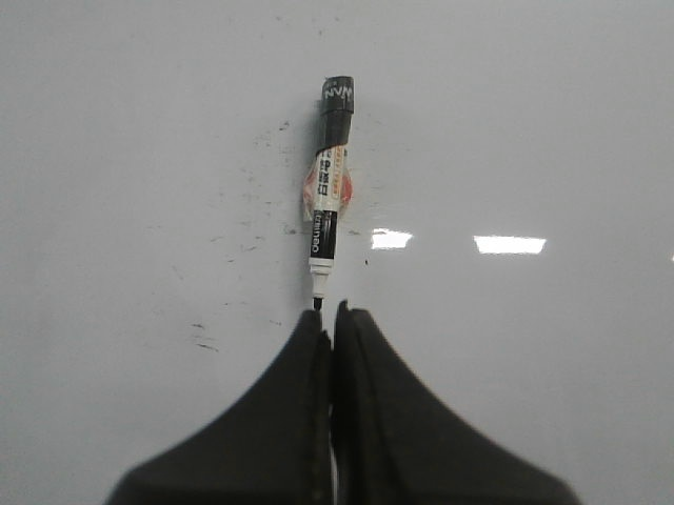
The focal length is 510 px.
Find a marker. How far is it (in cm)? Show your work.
Location: (338, 88)
Opposite edges: (313, 191), (342, 194)
Span in pixels = sqrt((342 - 313)**2 + (194 - 191)**2) = 29 px
True span ~ 1.7 cm
Depth = focal length * true span / span in pixels = 510 * 1.7 / 29 = 29.9 cm
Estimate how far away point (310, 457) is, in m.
0.06
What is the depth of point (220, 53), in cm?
33.8
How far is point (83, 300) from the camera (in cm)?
32.2
